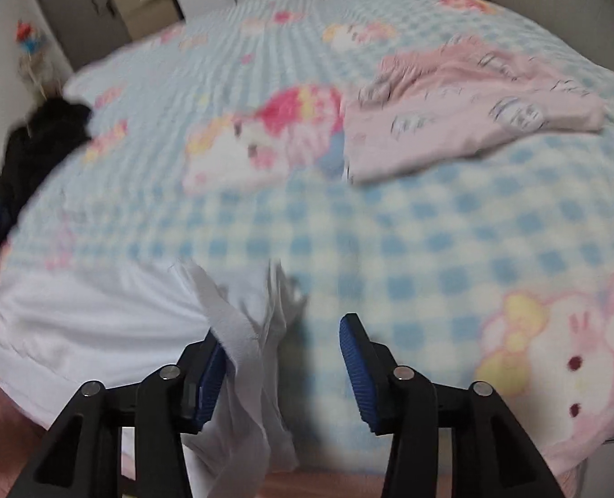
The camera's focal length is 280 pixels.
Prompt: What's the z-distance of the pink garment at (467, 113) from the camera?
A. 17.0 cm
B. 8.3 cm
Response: A

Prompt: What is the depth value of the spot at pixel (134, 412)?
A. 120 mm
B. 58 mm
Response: B

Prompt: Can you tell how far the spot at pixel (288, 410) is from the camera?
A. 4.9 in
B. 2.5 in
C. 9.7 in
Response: A

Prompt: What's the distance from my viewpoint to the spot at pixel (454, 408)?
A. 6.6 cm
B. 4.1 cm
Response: A

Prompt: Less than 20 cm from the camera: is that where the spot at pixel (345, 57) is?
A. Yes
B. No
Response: B

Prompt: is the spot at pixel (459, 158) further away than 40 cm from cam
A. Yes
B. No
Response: B

